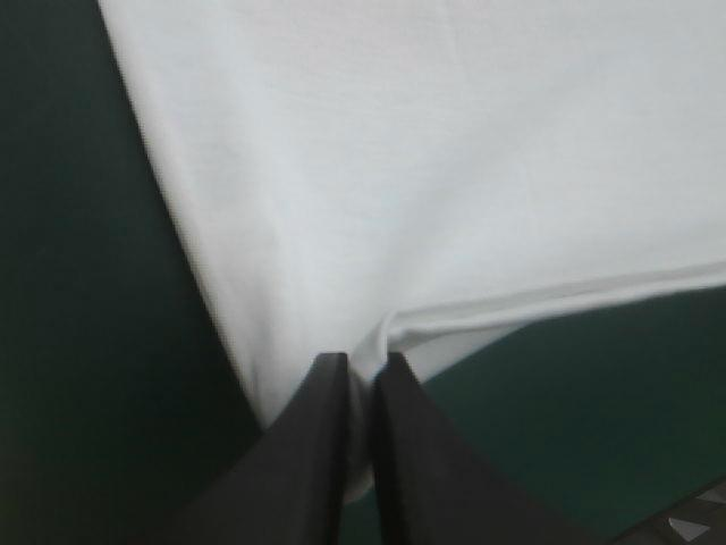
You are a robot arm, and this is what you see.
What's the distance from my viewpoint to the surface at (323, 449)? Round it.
3 in.

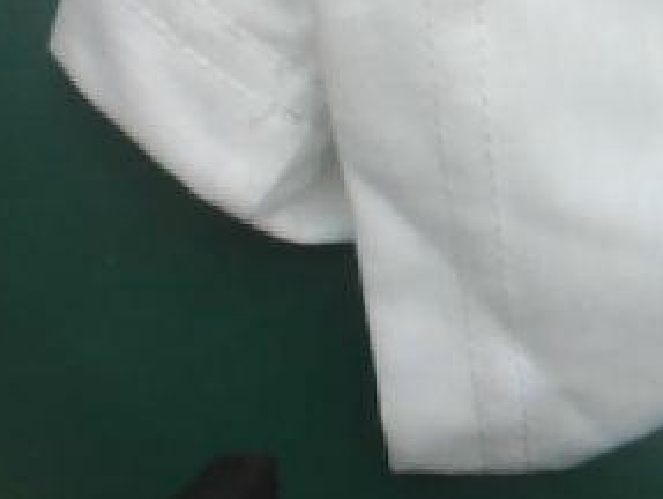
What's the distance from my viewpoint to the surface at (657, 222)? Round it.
6 in.

